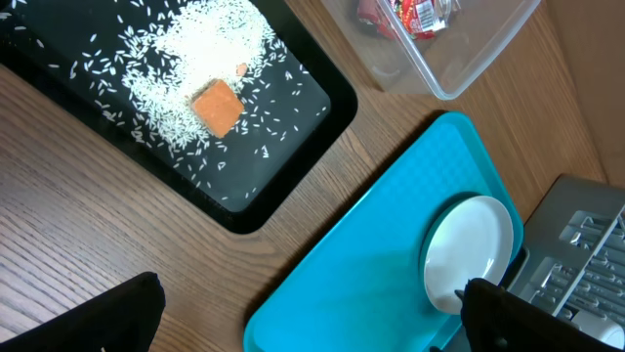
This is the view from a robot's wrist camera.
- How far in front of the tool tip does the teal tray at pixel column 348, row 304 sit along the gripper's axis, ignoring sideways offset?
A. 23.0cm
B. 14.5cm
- A. 23.0cm
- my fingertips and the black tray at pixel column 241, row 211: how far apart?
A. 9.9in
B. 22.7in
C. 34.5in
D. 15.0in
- A. 9.9in
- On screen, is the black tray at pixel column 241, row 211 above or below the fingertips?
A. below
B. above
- B. above
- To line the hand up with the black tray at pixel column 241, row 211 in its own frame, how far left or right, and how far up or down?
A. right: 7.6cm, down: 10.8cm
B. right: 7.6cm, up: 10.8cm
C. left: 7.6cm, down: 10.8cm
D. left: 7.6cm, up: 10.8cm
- C. left: 7.6cm, down: 10.8cm
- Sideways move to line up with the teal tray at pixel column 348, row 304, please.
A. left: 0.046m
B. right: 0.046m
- B. right: 0.046m
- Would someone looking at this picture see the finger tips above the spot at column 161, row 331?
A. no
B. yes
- B. yes
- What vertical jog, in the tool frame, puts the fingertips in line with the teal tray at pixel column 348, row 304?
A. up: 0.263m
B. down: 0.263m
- B. down: 0.263m
